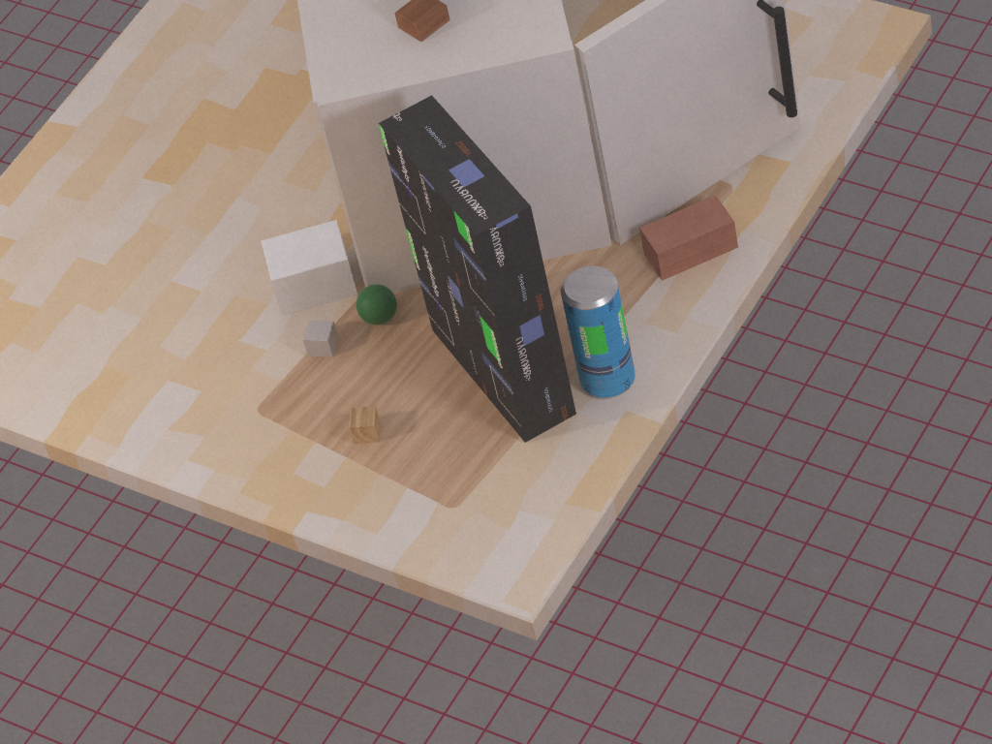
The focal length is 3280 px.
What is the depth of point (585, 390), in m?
3.088
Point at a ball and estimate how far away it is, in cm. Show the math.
Pixel: (376, 304)
Edges: (362, 290), (391, 319)
Size in the image = √((391 - 362)² + (319 - 290)²) = 41 px
Physical size ≈ 3.9 cm
Depth = focal length × physical size / size in the image = 3280 × 3.9 / 41 = 312.0 cm
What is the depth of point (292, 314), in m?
3.222
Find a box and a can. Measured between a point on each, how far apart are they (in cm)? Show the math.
Box: pixel (479, 266), depth ≈ 289.5 cm
Can: pixel (598, 331), depth ≈ 301.0 cm
Difference across the image ≈ 12.2 cm
Depth difference = 301.0 - 289.5 = 11.5 cm
Distance = √(difference across the image² + depth difference²) = √(12.2² + 11.5²) = 16.8 cm
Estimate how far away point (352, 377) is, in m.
3.154
